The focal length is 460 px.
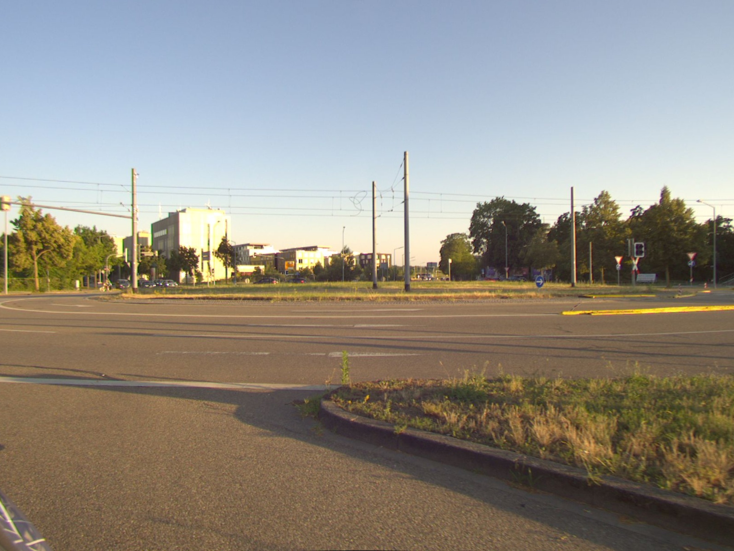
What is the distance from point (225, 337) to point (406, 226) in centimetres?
1992

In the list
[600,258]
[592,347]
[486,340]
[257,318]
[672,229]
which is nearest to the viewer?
[592,347]

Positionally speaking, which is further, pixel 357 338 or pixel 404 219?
pixel 404 219

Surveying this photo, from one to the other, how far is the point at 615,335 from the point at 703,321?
438 centimetres

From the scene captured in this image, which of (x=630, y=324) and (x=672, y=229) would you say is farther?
(x=672, y=229)

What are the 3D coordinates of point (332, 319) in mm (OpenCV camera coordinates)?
(-1050, 1295, 13715)

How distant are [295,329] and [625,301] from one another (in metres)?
15.6

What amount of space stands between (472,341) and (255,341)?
14.8ft

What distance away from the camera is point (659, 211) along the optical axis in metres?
59.8

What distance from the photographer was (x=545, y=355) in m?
8.06

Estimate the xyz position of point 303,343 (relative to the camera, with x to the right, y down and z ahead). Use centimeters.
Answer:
(-129, 134, 930)

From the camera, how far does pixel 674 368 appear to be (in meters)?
7.03

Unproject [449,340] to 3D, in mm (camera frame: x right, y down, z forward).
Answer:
(1722, 1328, 9599)

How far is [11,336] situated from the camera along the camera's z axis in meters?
11.1

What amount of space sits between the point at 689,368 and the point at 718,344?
9.13 feet

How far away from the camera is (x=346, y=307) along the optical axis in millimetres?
18244

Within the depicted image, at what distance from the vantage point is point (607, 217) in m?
66.1

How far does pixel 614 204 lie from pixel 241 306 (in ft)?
210

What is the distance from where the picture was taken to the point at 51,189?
2794cm

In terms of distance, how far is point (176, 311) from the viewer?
687 inches

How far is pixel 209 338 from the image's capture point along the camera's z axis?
1024 centimetres

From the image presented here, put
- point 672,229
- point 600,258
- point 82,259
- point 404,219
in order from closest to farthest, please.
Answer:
point 404,219 → point 672,229 → point 600,258 → point 82,259

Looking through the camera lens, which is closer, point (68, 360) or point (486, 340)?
point (68, 360)
